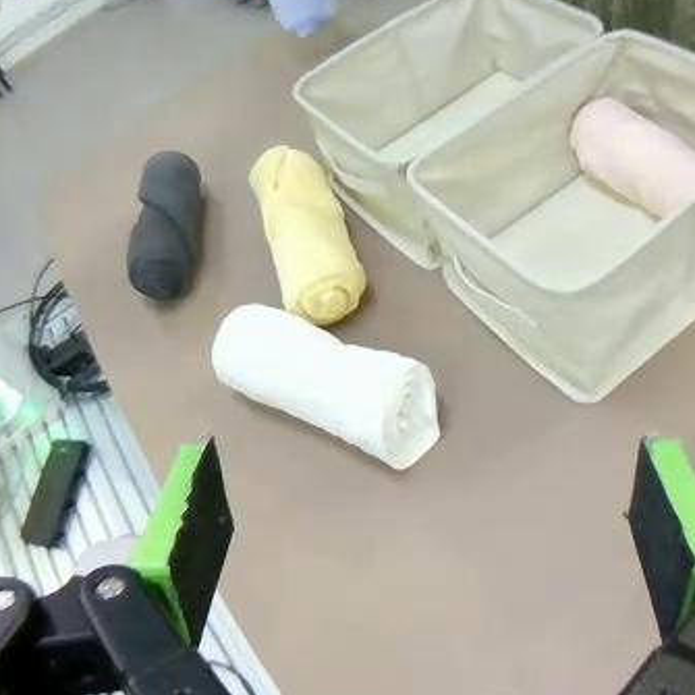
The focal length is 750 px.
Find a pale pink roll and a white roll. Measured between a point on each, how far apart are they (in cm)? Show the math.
Pale pink roll: pixel (627, 152), depth ≈ 69.3 cm
White roll: pixel (368, 397), depth ≈ 57.6 cm
Gap in the image plane ≈ 31.6 cm
Depth gap = 69.3 - 57.6 = 11.7 cm
Total distance = √(gap in the image plane² + depth gap²) = √(31.6² + 11.7²) = 33.7 cm
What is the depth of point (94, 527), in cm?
82.3
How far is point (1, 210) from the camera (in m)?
2.850
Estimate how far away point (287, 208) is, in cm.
76.0
